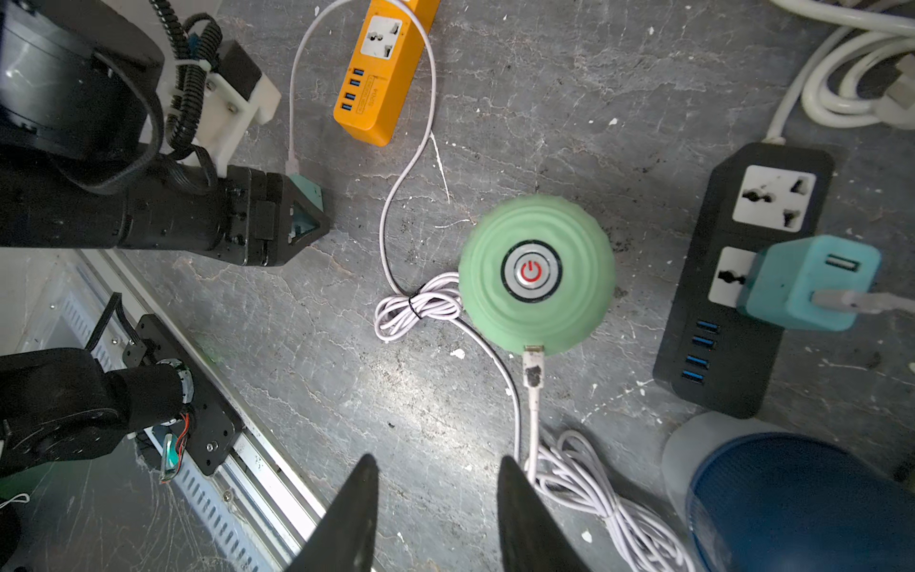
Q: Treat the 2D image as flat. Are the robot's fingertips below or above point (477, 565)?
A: above
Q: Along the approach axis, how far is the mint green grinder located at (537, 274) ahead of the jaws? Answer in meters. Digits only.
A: 0.081
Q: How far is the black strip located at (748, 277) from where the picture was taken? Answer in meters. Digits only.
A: 0.196
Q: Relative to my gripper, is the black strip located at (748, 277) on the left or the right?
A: right
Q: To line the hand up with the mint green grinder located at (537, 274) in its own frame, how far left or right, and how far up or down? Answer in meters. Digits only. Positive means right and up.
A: 0.046, 0.022
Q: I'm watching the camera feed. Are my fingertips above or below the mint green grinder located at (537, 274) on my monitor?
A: below
